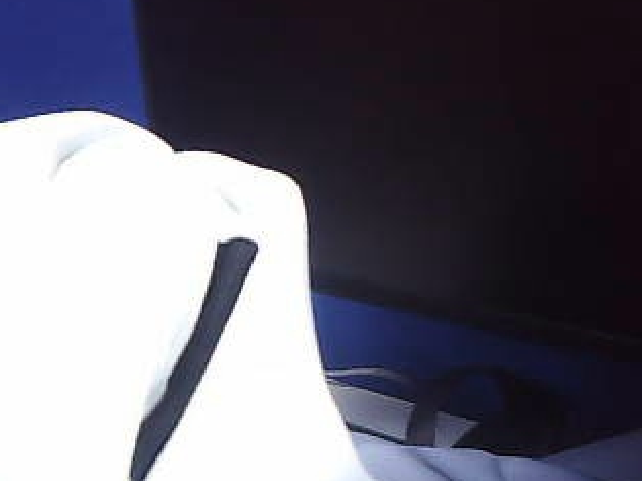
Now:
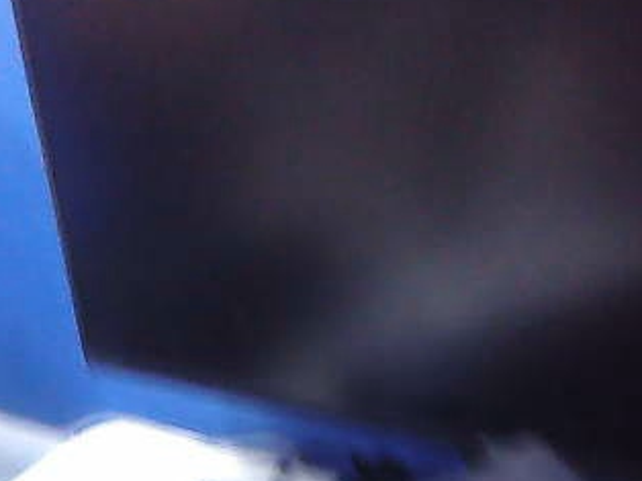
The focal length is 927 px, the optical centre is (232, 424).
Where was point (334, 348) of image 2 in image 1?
[521, 230]
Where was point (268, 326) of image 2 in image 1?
[427, 199]
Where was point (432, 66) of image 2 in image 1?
out of view
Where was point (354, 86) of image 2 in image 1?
out of view
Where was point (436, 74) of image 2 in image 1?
out of view
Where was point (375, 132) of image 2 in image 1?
out of view
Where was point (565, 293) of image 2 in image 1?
out of view
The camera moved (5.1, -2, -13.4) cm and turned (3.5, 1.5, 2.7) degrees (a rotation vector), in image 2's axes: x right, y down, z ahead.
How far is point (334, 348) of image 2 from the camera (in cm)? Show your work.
Same point in image 1: (521, 230)
Lens distortion: small
Corrected for the turn = (521, 230) rotated by (-3.5, -1.5, -2.7) degrees = (484, 277)
Parallax in x = 484 - 334 = 150 px
Pixels from centre = 484 - 232 = 252 px
Depth = (focal length * move right - pixels from centre * move ahead) / parallax = (927 * 5.1 - 252 * (-13.4)) / 150 = (4727.7 - (-3376.8)) / 150 = 8104.5 / 150 = 54.0 cm
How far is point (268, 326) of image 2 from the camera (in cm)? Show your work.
Same point in image 1: (427, 199)
Lens distortion: small
Corrected for the turn = (427, 199) rotated by (-3.5, -1.5, -2.7) degrees = (390, 251)
Parallax in x = 390 - 268 = 122 px
Pixels from centre = 390 - 232 = 158 px
Depth = (focal length * move right - pixels from centre * move ahead) / parallax = (927 * 5.1 - 158 * (-13.4)) / 122 = (4727.7 - (-2117.2)) / 122 = 6844.9 / 122 = 56.1 cm
